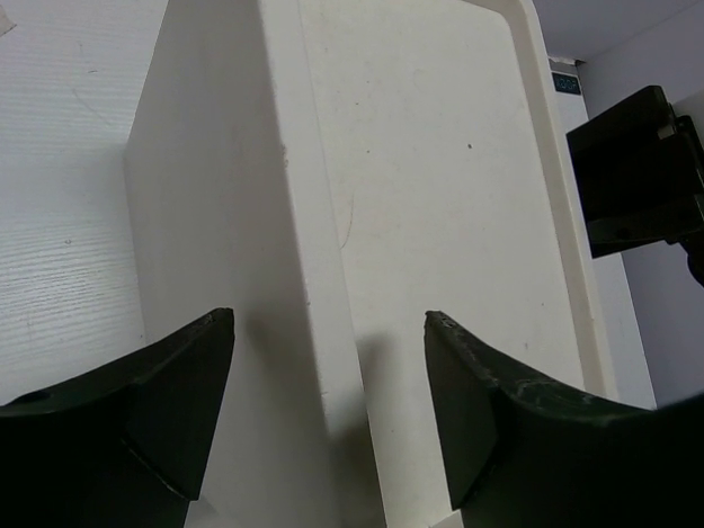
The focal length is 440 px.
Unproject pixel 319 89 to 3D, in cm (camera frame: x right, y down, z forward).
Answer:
(-1.3, -6.7, 17.1)

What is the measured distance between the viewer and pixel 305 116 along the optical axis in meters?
0.118

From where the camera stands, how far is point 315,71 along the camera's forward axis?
0.171 meters

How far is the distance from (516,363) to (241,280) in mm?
89

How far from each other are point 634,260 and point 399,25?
0.769 metres

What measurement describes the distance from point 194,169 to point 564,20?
2.275 feet

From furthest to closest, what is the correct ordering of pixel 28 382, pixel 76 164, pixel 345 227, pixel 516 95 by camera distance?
pixel 76 164 → pixel 28 382 → pixel 516 95 → pixel 345 227

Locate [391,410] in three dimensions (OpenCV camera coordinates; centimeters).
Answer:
(1.5, 5.5, 16.6)

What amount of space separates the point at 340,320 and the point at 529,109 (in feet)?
0.636

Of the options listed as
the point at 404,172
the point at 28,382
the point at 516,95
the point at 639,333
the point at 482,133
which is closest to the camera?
the point at 404,172

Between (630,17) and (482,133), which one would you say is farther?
(630,17)

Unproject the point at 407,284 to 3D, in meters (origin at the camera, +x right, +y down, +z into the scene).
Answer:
(0.022, 0.008, 0.180)

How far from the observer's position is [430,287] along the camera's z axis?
18.6cm

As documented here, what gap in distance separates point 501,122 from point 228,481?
0.218 metres

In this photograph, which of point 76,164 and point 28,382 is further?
point 76,164

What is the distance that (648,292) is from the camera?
2.563 ft

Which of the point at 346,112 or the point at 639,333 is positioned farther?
the point at 639,333

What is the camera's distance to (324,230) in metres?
0.116

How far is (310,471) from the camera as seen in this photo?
118 mm

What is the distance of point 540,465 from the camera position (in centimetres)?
6.2

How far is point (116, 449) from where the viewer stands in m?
0.074

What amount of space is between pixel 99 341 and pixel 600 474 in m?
0.349

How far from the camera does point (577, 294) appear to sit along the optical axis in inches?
9.37
